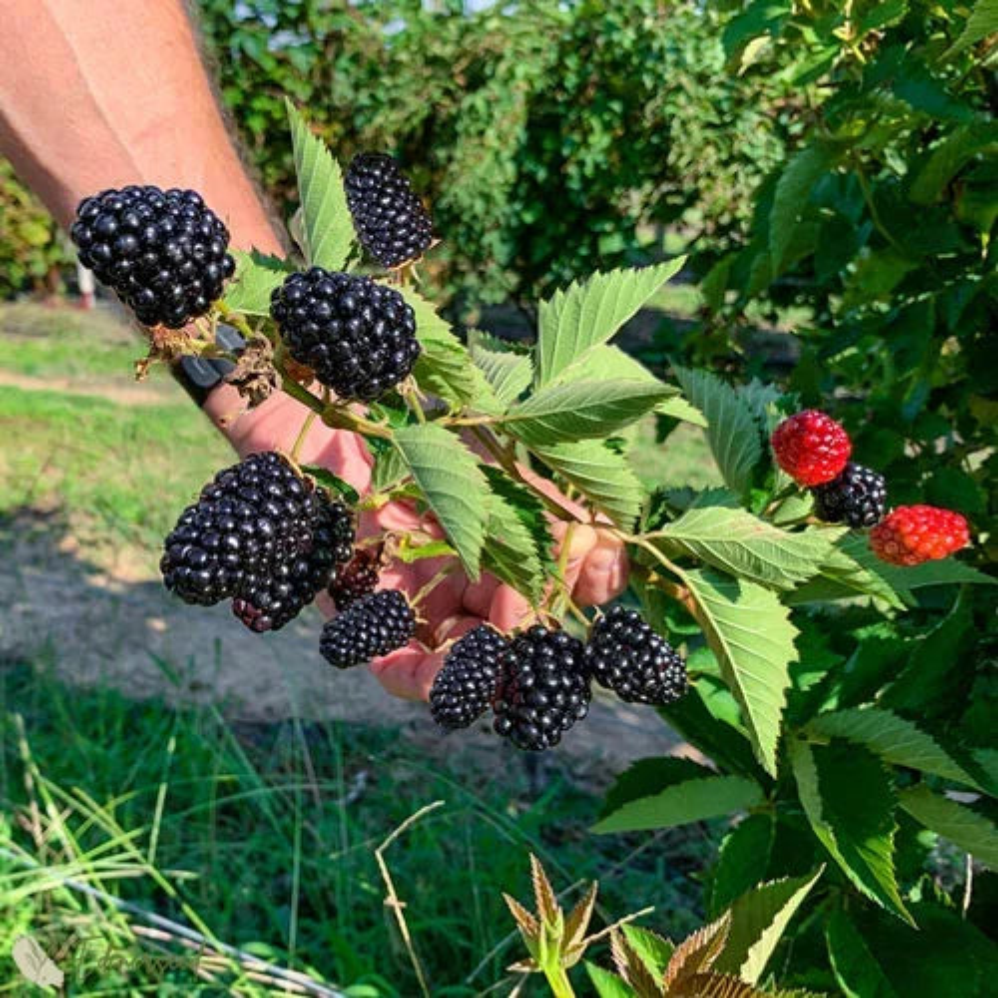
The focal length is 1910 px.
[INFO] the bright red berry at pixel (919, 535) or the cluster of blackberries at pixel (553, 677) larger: The cluster of blackberries.
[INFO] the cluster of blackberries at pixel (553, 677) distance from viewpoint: 22.5 in.
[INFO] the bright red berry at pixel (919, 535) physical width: 0.7 in.
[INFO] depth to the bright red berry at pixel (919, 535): 22.9 in.
